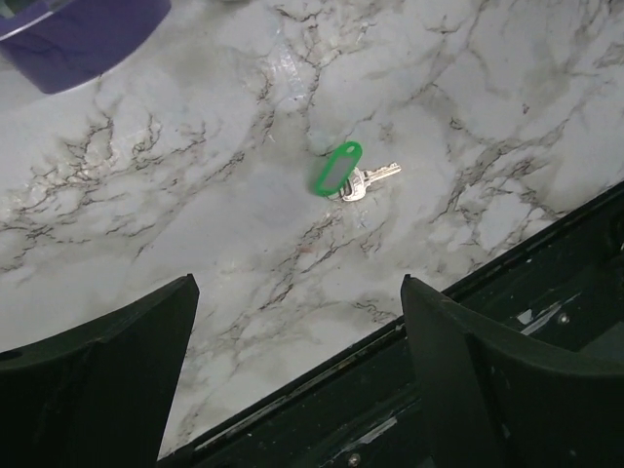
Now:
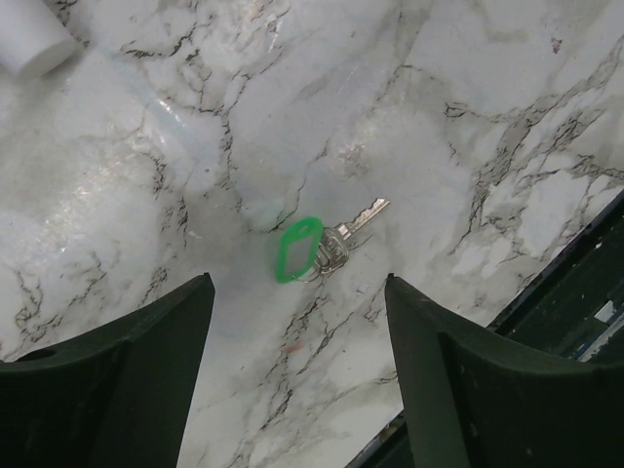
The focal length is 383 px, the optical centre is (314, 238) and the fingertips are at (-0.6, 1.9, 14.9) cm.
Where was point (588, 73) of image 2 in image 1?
[541, 135]
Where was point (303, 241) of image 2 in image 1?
[346, 161]
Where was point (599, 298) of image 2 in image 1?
[522, 303]
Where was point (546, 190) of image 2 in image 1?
[501, 203]
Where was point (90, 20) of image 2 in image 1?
out of view
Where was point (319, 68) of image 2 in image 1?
[383, 65]
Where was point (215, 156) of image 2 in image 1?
[304, 92]
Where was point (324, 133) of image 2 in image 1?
[373, 105]
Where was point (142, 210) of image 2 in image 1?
[246, 107]
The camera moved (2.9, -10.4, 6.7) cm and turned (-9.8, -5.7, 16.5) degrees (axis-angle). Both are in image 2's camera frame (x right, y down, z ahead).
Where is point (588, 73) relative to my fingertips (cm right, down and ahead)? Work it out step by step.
Same point in image 1: (541, 135)
Lens distortion: small
With the camera's turn undone = (541, 135) rotated by (9.8, 5.7, -16.5) degrees = (562, -26)
Shift in y = -26 - 73 = -99 px
Pixels from centre = -26 - 238 = -264 px
Depth = (focal length * move down - pixels from centre * move ahead) / shift = (383 * (-10.4) - (-264) * 6.7) / (-99) = (-3983.2 - (-1768.8)) / (-99) = -2214.4 / (-99) = 22.4 cm
Right of the camera ~ 16.3 cm
Down from the camera ~ -9.7 cm
From the fingertips = (right, down, depth) - fingertips = (16.3, -9.7, 22.4) - (-0.6, 1.9, 14.9) = (16.9, -11.6, 7.5) cm
Is that point where the fingertips would close? no
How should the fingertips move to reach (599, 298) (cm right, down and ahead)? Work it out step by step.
Same point in image 1: (522, 303)
Lens distortion: small
With the camera's turn undone = (522, 303) rotated by (9.8, 5.7, -16.5) degrees = (575, 169)
Shift in y = 169 - 298 = -129 px
Pixels from centre = 169 - 238 = -69 px
Depth = (focal length * move down - pixels from centre * move ahead) / shift = (383 * (-10.4) - (-69) * 6.7) / (-129) = (-3983.2 - (-462.3)) / (-129) = -3520.9 / (-129) = 27.3 cm
Right of the camera ~ 20.6 cm
Down from the camera ~ 4.3 cm
From the fingertips = (right, down, depth) - fingertips = (20.6, 4.3, 27.3) - (-0.6, 1.9, 14.9) = (21.2, 2.4, 12.4) cm
Is that point where the fingertips would close? no
